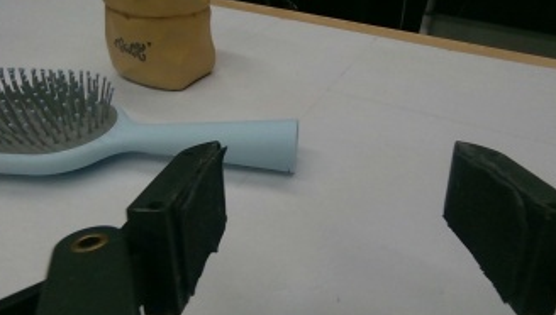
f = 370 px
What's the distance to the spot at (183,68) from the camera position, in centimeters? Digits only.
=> 29.1
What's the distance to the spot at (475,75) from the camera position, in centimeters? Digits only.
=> 32.4
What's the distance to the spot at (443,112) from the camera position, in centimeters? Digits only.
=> 27.2
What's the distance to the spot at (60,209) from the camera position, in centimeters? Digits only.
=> 19.7
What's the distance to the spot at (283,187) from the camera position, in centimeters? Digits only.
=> 20.9
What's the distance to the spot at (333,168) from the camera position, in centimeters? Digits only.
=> 22.2
